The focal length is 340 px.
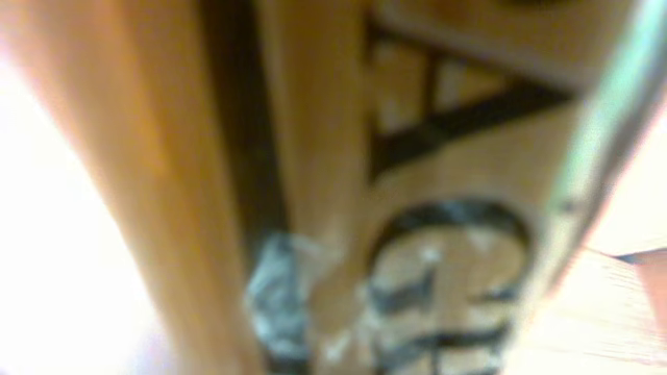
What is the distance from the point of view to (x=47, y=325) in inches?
9.21

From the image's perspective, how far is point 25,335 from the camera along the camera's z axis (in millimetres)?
227

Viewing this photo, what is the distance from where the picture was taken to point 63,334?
23.5cm

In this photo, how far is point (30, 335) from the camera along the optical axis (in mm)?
228

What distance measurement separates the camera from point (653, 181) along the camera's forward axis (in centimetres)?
40.1
